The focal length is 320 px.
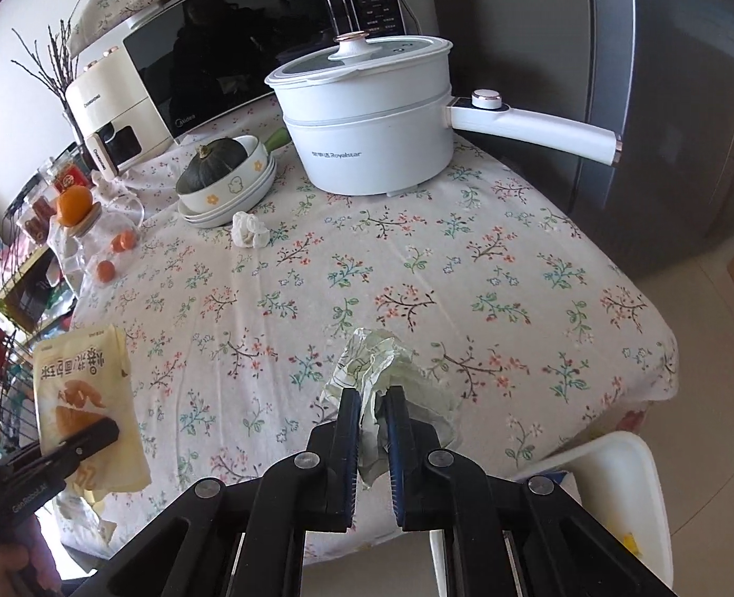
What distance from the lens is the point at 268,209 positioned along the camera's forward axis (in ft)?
1.454

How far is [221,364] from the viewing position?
30.0cm

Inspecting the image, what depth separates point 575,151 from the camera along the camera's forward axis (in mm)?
275

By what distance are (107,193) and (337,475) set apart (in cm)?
80.6

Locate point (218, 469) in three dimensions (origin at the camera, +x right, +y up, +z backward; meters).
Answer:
(-0.130, -0.147, -0.232)

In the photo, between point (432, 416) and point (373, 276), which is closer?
point (432, 416)

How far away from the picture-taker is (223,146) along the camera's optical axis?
1.280 feet

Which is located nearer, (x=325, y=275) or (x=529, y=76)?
(x=325, y=275)

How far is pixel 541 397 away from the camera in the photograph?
0.697 ft

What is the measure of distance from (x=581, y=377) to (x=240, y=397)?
29.6 cm

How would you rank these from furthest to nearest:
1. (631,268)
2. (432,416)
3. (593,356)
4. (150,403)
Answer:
(631,268) > (150,403) > (593,356) > (432,416)

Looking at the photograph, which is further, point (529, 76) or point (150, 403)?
point (529, 76)

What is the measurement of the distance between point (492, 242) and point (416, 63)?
8.08 inches

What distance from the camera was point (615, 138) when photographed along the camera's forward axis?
240mm

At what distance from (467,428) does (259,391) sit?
0.179 m

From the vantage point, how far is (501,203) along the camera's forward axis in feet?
1.153

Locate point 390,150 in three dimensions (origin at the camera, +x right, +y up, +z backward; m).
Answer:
(0.026, 0.166, -0.338)

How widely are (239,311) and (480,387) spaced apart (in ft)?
0.841

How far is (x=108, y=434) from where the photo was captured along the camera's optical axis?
16.1 centimetres

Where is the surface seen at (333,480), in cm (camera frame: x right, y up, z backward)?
(-0.9, -4.5, -7.2)

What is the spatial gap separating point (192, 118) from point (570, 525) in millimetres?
650

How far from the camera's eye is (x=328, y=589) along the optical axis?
370 millimetres

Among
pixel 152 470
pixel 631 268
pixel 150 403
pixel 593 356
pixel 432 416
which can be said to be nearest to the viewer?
pixel 432 416
